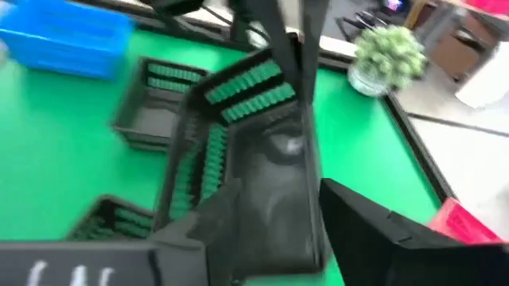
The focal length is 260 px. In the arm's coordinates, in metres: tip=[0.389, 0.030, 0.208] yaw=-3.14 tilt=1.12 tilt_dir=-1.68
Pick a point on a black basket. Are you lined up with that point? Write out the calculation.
Black basket: pixel (165, 79)
Spot straight below the gripper: below the image
Gap right in the image ≈ -0.123 m
Gap up in the image ≈ 0.292 m
Image right, in the arm's axes = (cos(yaw), sin(yaw)) = (cos(-3.14), sin(-3.14)) = (-1.000, -0.002)
Image up, in the arm's axes = (-sin(yaw), cos(yaw)) = (0.002, -1.000)
Move = gap right * image right + gap up * image up = -0.123 * (-1.000, -0.002) + 0.292 * (0.002, -1.000) = (0.124, -0.292) m
New position = tip + move = (0.389, 0.030) + (0.124, -0.292) = (0.513, -0.262) m
Distance to move = sqrt(0.124^2 + (-0.292)^2) = 0.317 m
Lined up (within 0.02 m)? 0.317 >= 0.02, so no
